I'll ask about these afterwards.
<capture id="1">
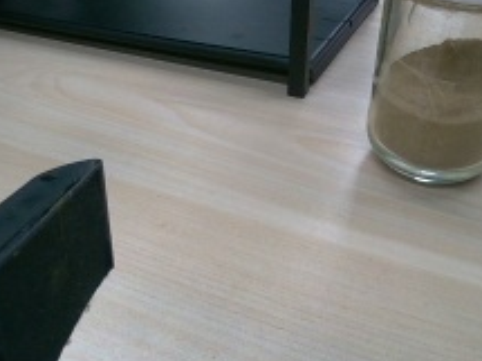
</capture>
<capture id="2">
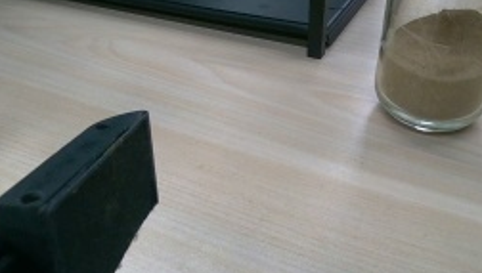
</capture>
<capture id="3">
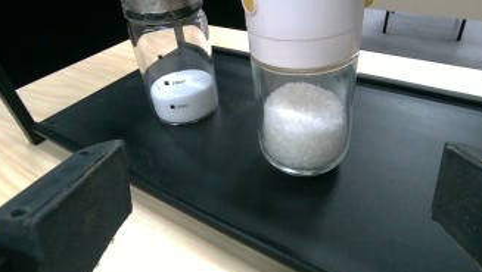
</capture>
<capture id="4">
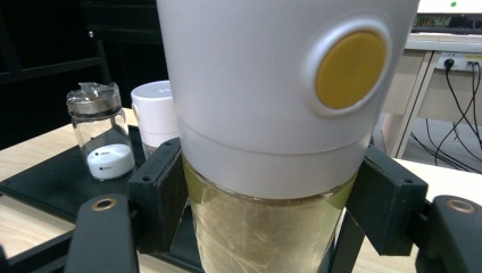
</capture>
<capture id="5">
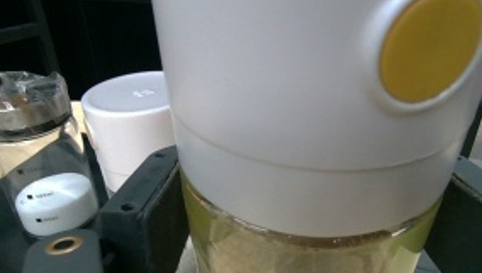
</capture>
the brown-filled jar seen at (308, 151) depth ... 44 millimetres.
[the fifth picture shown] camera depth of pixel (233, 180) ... 52 millimetres.
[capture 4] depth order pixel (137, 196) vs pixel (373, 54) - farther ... Pixel (137, 196).
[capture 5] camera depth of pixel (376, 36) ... 35 millimetres.
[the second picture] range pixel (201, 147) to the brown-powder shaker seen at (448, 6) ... 129 millimetres.
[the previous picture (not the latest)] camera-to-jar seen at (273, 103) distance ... 40 millimetres.
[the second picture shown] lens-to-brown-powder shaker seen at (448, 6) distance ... 160 millimetres.
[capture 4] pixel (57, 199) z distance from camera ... 283 millimetres.
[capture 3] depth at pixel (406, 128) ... 237 millimetres.
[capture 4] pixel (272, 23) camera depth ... 34 millimetres.
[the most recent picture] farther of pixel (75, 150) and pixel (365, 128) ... Pixel (75, 150).
